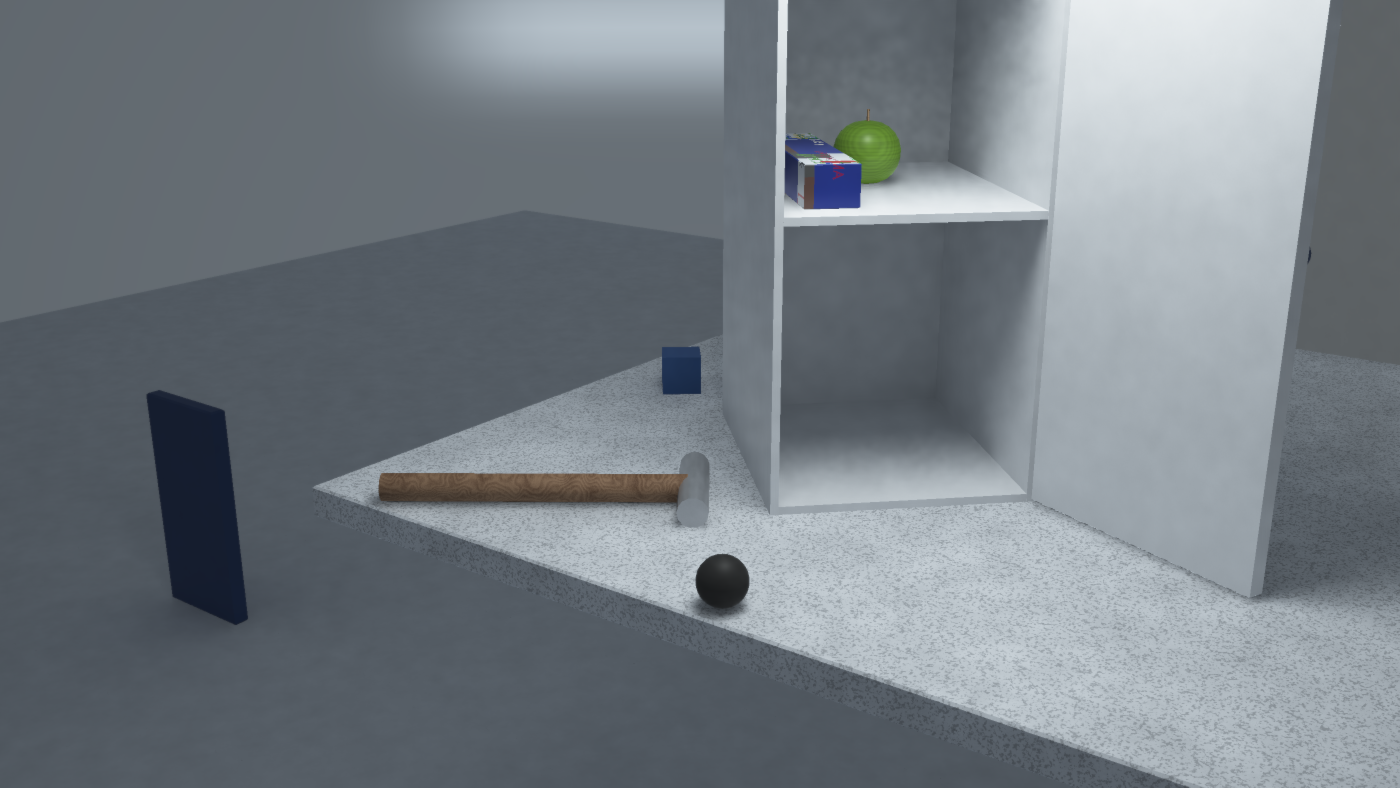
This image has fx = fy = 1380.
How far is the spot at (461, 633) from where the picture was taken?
Measured from the camera, the spot at (461, 633) is 9.6 feet away.

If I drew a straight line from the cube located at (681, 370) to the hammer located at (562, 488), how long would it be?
Between the cube located at (681, 370) and the hammer located at (562, 488), the distance is 1.1 feet.

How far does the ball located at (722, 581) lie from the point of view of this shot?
From the lens, the ball located at (722, 581) is about 3.3 feet away.

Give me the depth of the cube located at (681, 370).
The camera is separated from the cube located at (681, 370) by 4.9 feet.

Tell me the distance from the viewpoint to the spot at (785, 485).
The spot at (785, 485) is at a depth of 4.0 feet.

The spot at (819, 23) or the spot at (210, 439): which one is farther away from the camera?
Comparing how far the spot at (819, 23) and the spot at (210, 439) are from the camera, the farther is the spot at (210, 439).

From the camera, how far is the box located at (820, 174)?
Along the camera's viewing axis, the box located at (820, 174) is 3.7 feet out.

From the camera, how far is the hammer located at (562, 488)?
Relative to the camera, the hammer located at (562, 488) sits at a depth of 3.9 feet.

